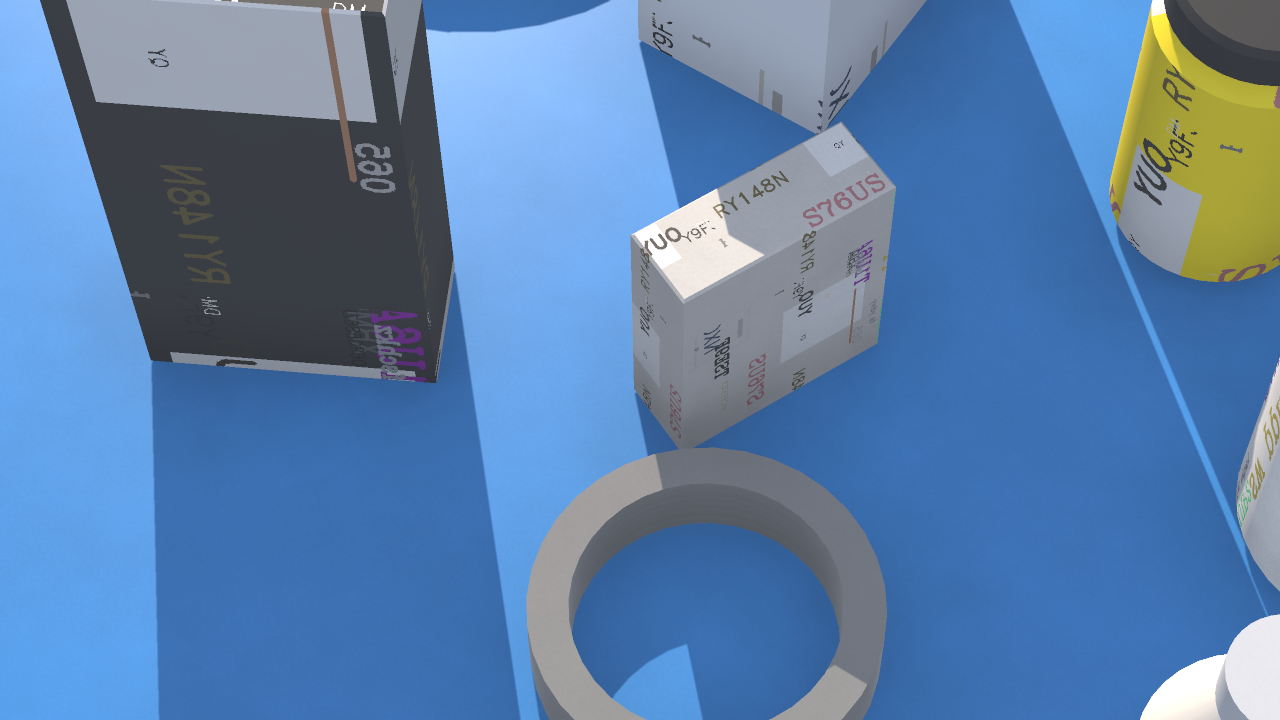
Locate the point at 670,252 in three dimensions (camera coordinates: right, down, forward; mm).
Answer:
(8, -29, 762)

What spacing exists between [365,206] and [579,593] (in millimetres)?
127

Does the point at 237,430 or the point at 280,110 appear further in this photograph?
the point at 237,430

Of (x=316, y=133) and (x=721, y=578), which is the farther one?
(x=721, y=578)

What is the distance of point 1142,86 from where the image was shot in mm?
807

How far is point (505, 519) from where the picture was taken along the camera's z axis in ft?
2.68

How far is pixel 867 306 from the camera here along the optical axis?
821mm

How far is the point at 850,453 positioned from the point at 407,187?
16.2 centimetres

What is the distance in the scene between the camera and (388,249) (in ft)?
2.55

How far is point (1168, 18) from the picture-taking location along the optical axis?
779 millimetres

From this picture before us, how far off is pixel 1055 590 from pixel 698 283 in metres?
0.14

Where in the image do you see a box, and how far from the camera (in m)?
(760, 285), 0.772 m

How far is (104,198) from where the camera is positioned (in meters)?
0.77

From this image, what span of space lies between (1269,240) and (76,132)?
14.55 inches

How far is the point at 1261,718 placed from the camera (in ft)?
2.00

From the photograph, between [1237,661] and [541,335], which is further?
[541,335]

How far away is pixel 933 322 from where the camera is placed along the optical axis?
849 mm

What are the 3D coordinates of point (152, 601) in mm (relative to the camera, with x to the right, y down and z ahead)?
(-139, 69, 803)
